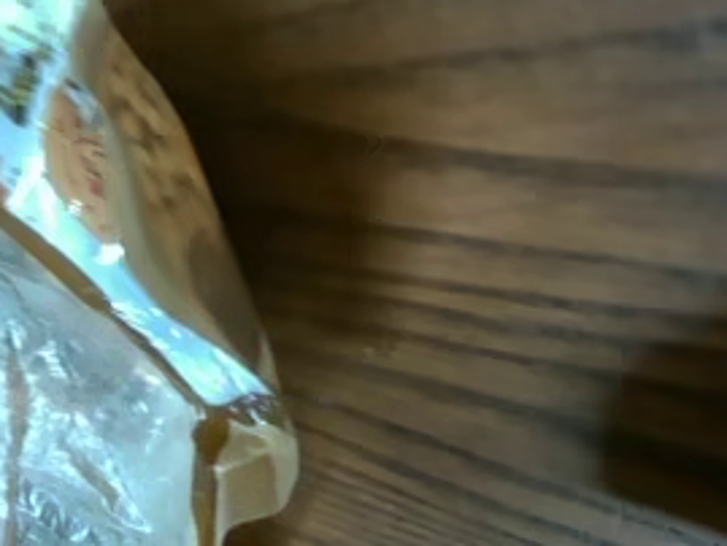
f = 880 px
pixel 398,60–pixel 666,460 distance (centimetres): 5.4
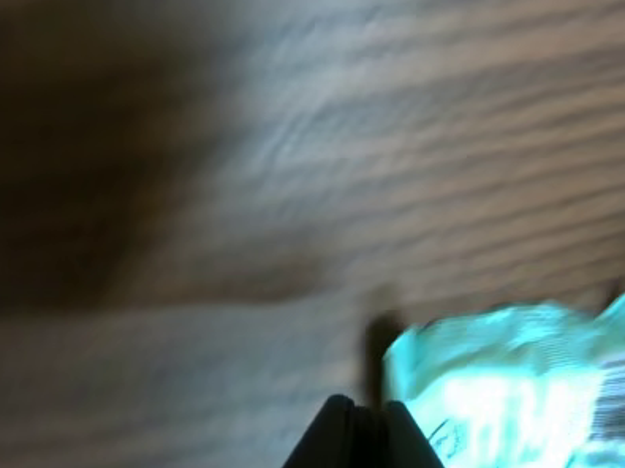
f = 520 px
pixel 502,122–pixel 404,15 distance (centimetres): 3.3
